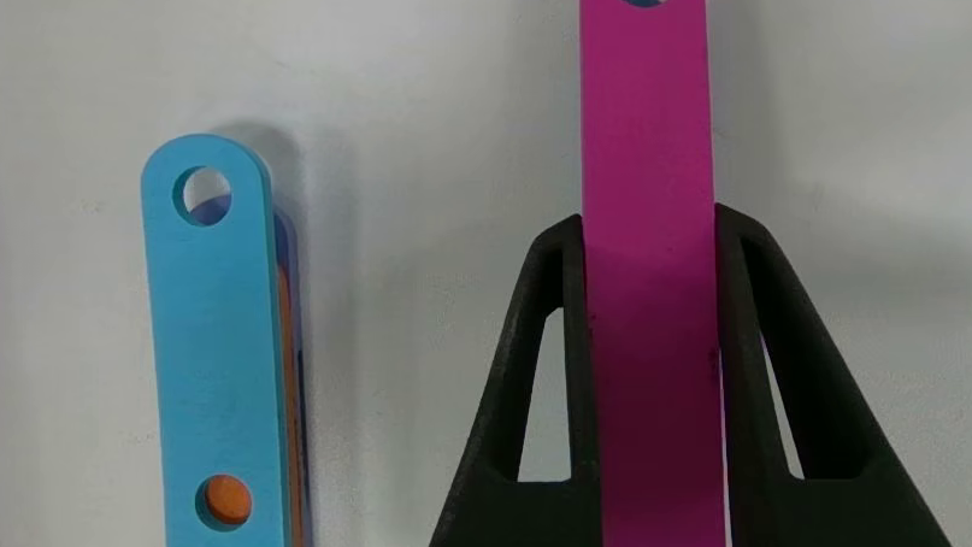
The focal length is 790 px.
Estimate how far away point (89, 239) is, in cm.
13.8
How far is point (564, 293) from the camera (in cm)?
12.1
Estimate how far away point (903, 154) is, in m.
0.133
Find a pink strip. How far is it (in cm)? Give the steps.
Pixel: (644, 72)
Edge pixels: (587, 275), (716, 270)
Apparent size = sqrt((716 - 587)^2 + (275 - 270)^2) = 129 px
Physical size: about 2.0 cm
Distance from the camera = focal length * physical size / apparent size = 790 * 2.0 / 129 = 12.2 cm
